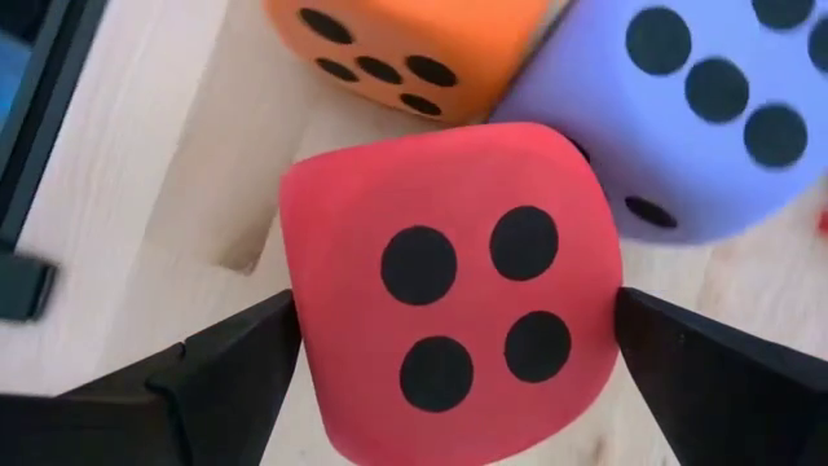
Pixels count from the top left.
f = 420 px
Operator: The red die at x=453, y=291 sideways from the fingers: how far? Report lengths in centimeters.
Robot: Left by 0.2 cm.
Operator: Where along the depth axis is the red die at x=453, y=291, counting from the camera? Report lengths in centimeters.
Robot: 9.4 cm.
